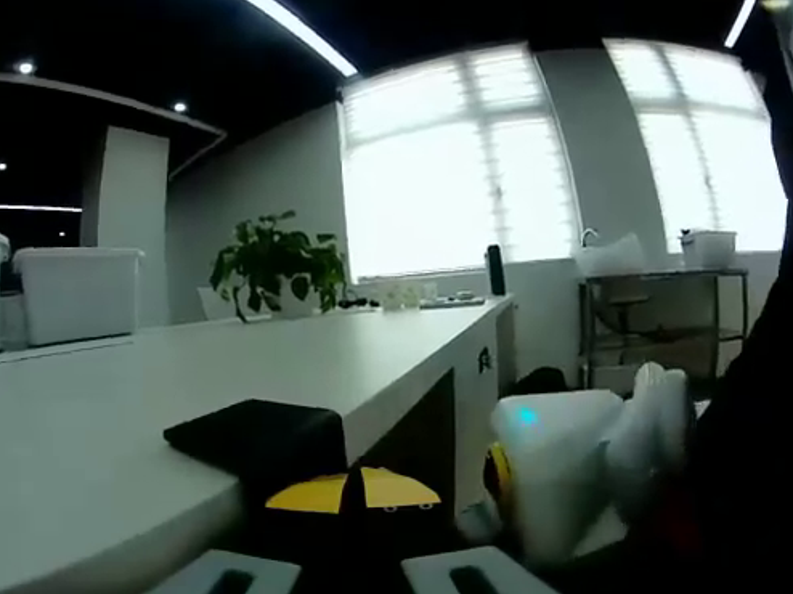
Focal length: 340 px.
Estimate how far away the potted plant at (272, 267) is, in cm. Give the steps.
Actual size ~ 39.5 cm
Endpoints: (211, 279), (339, 255)
Size in the image = sqrt((339 - 211)**2 + (279 - 255)**2) = 130 px
Distance from the camera = focal length * actual size / size in the image = 340 * 39.5 / 130 = 103.3 cm
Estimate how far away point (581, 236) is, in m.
1.839
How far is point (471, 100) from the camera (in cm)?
214.5
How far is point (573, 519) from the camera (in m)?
0.071
